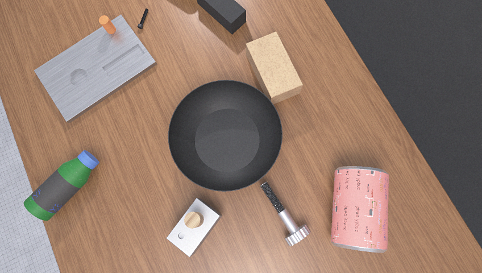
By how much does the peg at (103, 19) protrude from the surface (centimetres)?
3.1
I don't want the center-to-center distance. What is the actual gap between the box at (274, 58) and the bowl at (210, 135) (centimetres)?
0.7
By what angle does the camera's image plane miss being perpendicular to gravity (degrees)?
13
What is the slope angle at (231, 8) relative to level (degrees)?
0
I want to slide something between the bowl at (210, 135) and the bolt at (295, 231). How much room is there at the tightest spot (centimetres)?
1.2
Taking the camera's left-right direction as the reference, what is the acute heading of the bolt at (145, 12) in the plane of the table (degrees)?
74
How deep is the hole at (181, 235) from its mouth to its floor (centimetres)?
0.5
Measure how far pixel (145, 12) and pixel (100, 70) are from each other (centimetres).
13.0
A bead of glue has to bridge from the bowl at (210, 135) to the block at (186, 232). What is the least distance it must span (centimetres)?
1.7
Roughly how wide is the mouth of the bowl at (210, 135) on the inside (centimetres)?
16.8
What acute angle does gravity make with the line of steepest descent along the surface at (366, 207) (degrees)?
87
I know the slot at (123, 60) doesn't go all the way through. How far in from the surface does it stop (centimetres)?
0.3
